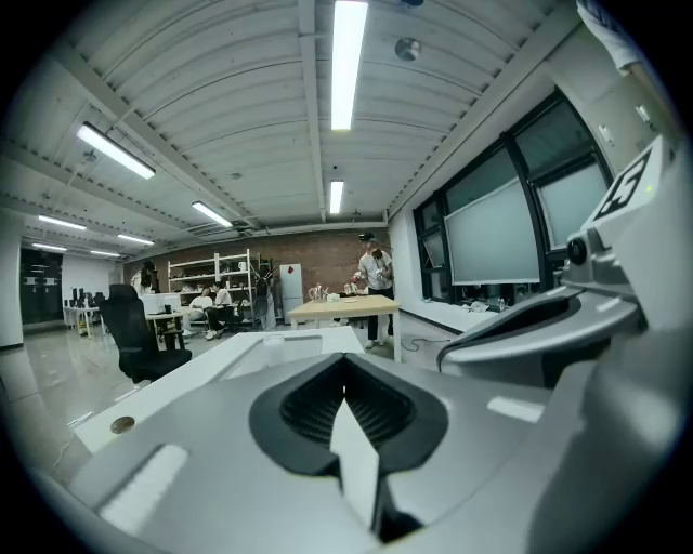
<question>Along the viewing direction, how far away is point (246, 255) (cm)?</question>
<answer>348.7 centimetres</answer>
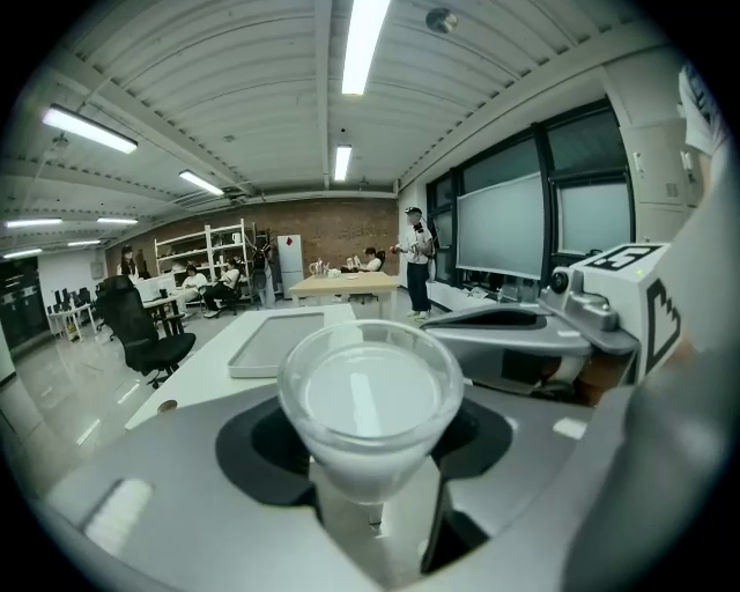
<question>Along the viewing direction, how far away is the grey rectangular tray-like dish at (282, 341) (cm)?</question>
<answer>48.4 centimetres</answer>
